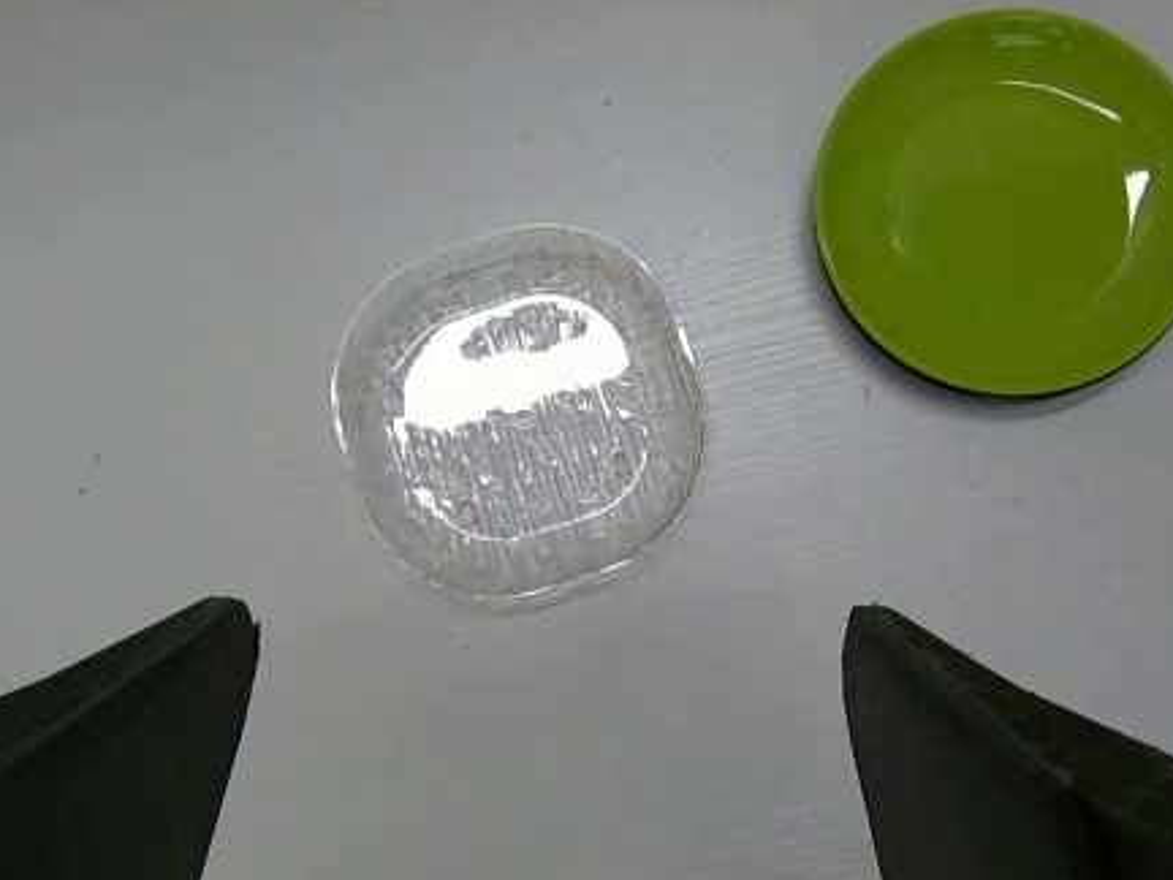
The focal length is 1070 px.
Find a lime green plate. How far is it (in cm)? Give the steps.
Pixel: (1014, 172)
Opposite edges: (1014, 12), (1014, 395)
Apparent span = 395 − 12 = 383 px
Real span ≈ 15.2 cm
Distance from the camera = focal length × real span / apparent span = 1070 × 15.2 / 383 = 42.5 cm
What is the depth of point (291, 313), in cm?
45.2
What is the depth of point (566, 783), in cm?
42.7
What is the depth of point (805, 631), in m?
0.423
